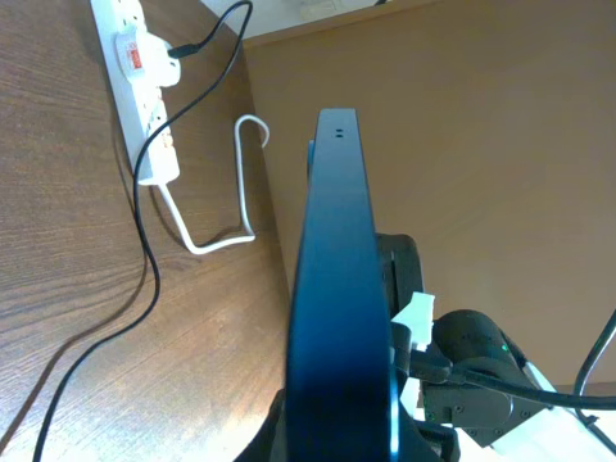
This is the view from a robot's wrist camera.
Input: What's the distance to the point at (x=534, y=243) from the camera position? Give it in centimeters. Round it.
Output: 78 centimetres
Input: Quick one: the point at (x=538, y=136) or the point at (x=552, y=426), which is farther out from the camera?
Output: the point at (x=538, y=136)
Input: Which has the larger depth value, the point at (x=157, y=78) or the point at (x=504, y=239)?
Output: the point at (x=504, y=239)
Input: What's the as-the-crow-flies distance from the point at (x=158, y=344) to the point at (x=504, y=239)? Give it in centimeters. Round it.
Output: 65 centimetres
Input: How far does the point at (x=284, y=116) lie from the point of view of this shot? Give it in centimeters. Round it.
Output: 90 centimetres
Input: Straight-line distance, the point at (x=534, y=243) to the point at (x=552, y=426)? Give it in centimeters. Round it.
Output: 60 centimetres
